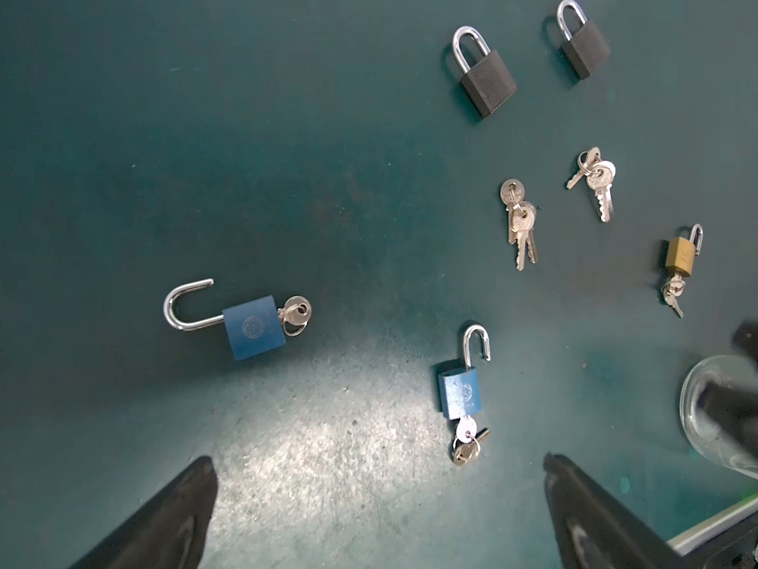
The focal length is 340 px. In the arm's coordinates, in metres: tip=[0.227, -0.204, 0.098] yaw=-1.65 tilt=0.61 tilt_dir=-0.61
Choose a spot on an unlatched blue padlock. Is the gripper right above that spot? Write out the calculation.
Unlatched blue padlock: pixel (460, 390)
Going straight down, the gripper lands at: (317, 398)
Offset right in the image ≈ 0.082 m
Offset up in the image ≈ 0.000 m
Image right, in the arm's axes = (cos(yaw), sin(yaw)) = (cos(-1.65), sin(-1.65)) = (-0.079, -0.997)
Image up, in the arm's axes = (-sin(yaw), cos(yaw)) = (0.997, -0.079)
Move = offset right × image right + offset up × image up = 0.082 × (-0.079, -0.997) + 0.000 × (0.997, -0.079) = (-0.006, -0.082) m
New position = tip + move = (0.227, -0.204) + (-0.006, -0.082) = (0.221, -0.286) m
Distance to move = √((-0.006)² + (-0.082)²) = 0.082 m
Lined up (within 0.02 m)? 0.082 ≥ 0.02, so no
